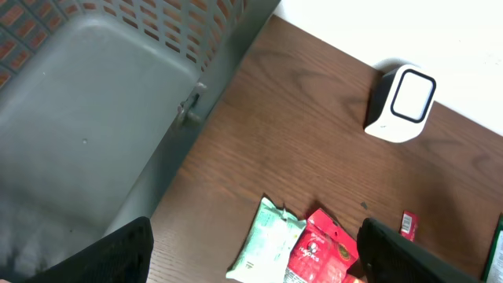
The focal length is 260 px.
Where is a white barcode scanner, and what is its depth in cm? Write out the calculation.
Position in the image: (404, 93)
Opposite edges: (387, 140), (414, 66)
Size in pixels = sqrt((414 - 387)**2 + (140 - 66)**2) = 79 px
Physical size ~ 13.9 cm
Distance from the camera = focal length * physical size / size in pixels = 260 * 13.9 / 79 = 45.7 cm
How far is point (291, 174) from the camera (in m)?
0.448
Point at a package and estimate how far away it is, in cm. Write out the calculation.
Position in the image: (277, 229)
Opposite edges: (247, 238), (288, 258)
Size in pixels = sqrt((288 - 247)**2 + (258 - 238)**2) = 46 px
Physical size ~ 7.1 cm
Distance from the camera = focal length * physical size / size in pixels = 260 * 7.1 / 46 = 40.1 cm
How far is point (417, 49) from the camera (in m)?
0.452
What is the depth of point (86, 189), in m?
0.351
